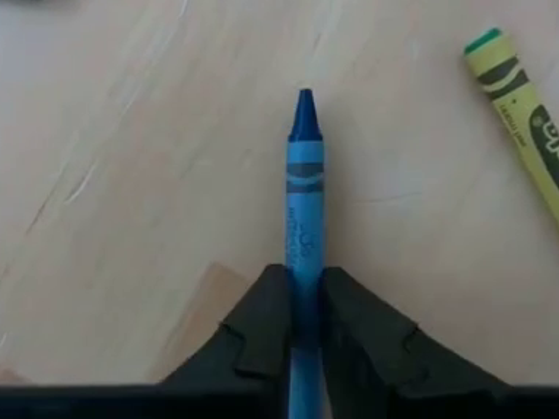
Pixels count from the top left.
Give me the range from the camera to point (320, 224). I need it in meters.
That's 0.099 meters.

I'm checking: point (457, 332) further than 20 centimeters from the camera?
No.

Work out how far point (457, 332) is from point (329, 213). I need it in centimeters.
Estimated: 3.9 centimeters.

